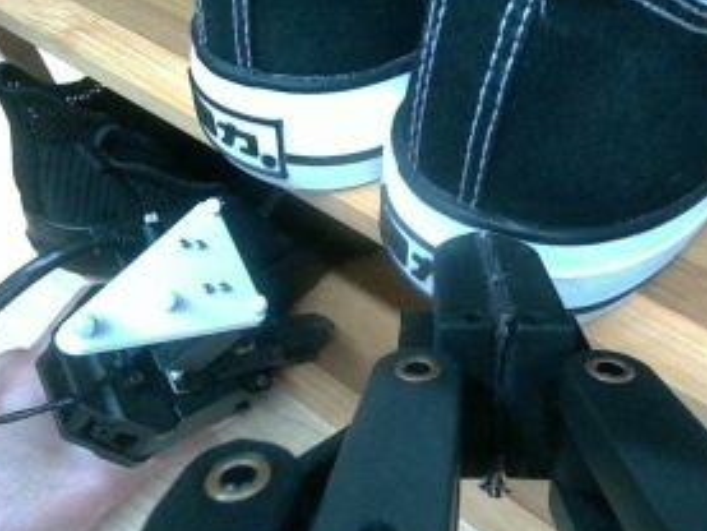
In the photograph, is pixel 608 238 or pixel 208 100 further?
pixel 208 100

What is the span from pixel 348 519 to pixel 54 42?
0.699 feet

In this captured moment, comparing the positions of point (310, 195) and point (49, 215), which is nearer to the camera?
point (310, 195)

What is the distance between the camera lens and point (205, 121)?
0.489 ft

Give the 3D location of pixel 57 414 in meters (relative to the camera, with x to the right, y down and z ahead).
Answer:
(-0.109, 0.055, 0.222)

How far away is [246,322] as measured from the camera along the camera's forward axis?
208 mm

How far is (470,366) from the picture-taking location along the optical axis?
0.079 metres

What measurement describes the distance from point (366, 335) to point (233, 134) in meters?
0.216

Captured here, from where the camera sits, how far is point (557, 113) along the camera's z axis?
102mm

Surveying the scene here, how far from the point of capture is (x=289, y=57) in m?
0.125

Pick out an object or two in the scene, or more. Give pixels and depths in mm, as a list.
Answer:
- stiff-heeled canvas sneaker (652, 105): 99 mm

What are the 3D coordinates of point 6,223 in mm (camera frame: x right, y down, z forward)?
(-237, -29, 414)

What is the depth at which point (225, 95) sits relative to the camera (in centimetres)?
13.3

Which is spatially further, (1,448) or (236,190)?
(236,190)

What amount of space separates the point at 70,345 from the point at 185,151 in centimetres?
15.7

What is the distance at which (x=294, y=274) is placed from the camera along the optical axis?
34.0 cm

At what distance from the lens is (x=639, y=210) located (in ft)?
0.370

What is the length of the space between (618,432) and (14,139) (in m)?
0.339
